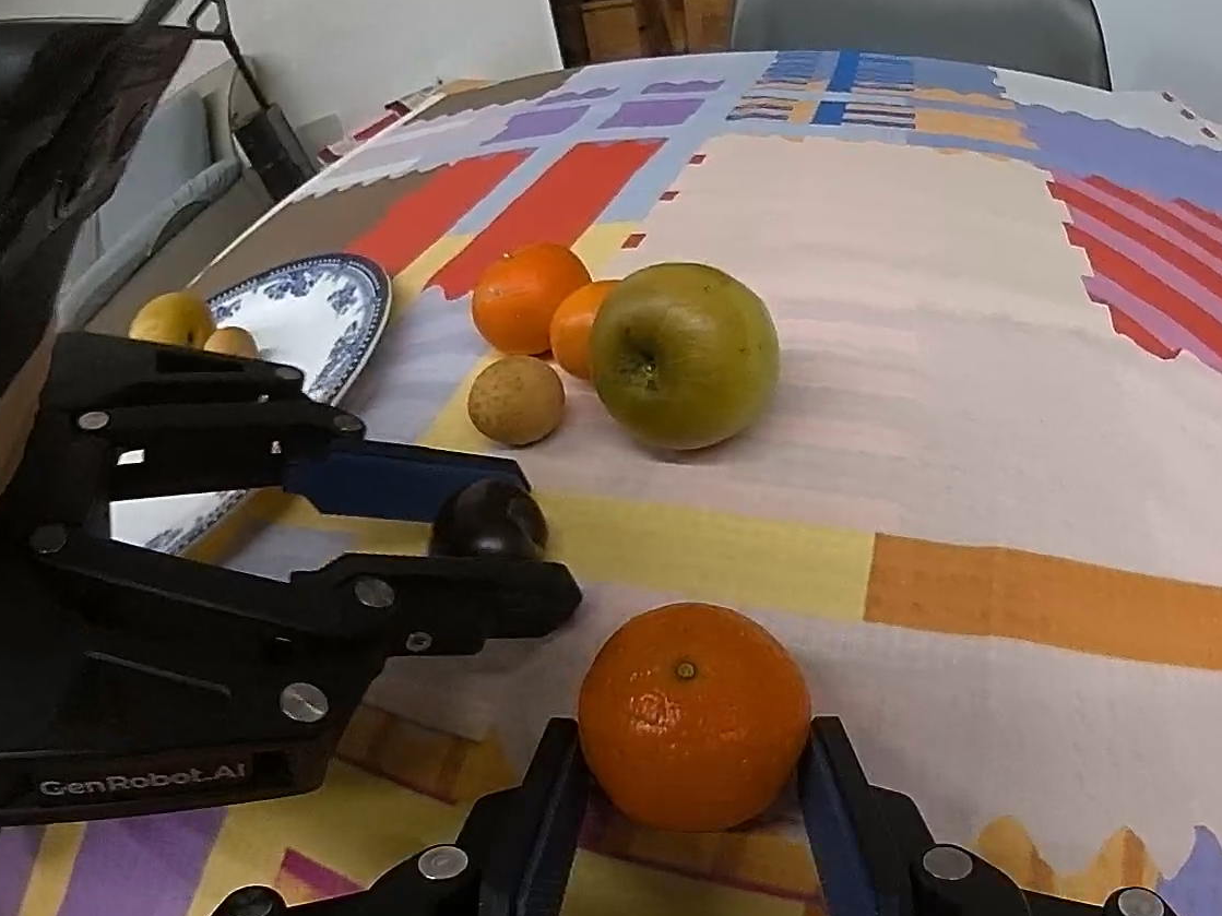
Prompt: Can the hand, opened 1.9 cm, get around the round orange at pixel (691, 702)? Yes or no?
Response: no

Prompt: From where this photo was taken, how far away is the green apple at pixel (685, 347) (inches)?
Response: 5.9 in or so.

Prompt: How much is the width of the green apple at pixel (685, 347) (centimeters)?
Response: 4.7 cm

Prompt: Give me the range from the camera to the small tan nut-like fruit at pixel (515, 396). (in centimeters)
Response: Close to 17.6 cm.

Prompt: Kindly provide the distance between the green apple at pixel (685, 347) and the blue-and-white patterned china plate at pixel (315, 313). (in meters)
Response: Around 0.214 m, point to point.

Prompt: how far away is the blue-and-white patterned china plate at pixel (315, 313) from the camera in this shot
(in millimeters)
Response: The depth is 260 mm.

